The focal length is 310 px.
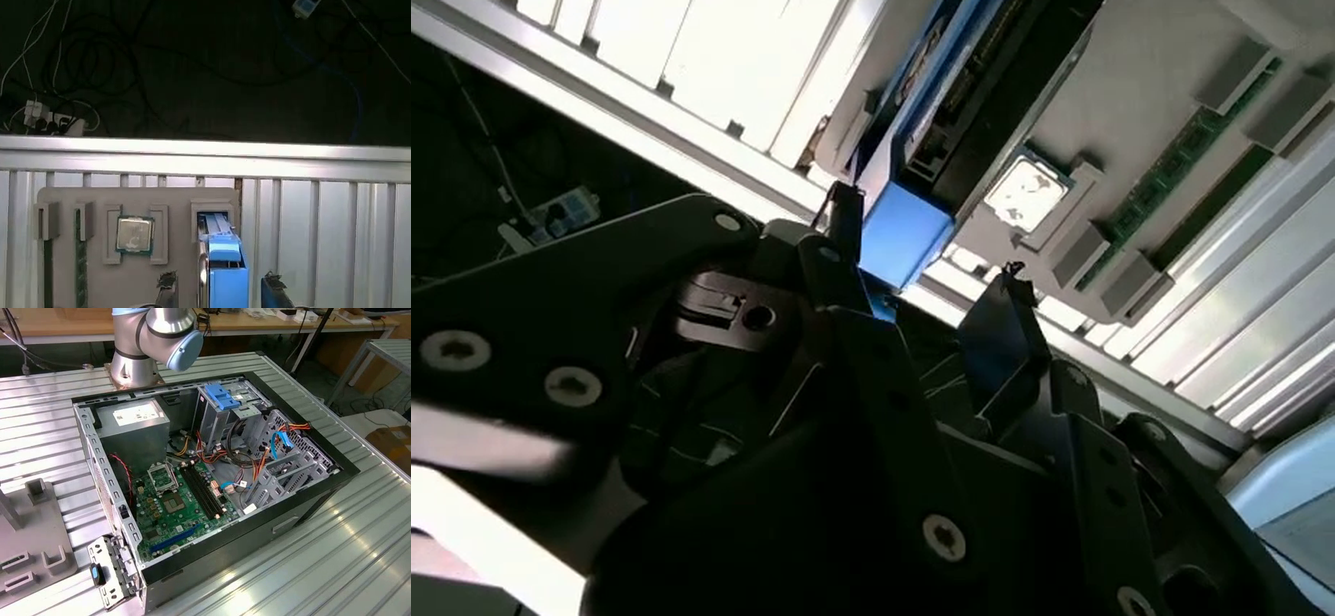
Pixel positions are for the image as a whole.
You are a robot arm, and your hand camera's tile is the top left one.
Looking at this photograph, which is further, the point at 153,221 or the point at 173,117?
the point at 173,117

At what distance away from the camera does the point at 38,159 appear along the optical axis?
31.7 centimetres

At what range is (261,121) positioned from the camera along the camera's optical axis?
1.152 m

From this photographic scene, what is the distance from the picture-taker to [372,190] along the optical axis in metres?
0.327

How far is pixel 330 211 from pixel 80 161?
0.869 ft

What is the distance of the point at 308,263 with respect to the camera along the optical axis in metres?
0.320

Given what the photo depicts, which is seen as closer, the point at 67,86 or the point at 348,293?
the point at 348,293

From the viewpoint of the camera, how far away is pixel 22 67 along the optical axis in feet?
3.779

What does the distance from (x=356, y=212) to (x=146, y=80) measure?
963 millimetres

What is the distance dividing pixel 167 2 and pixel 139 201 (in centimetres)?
103.9

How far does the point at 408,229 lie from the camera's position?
0.324m

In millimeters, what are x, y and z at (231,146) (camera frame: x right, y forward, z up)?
(26, 324, 8)

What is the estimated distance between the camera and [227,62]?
1.151m

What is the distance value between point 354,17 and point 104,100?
96.1 cm

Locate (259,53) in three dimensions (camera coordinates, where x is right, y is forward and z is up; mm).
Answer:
(195, 1154, 365)

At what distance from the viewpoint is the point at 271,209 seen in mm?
321
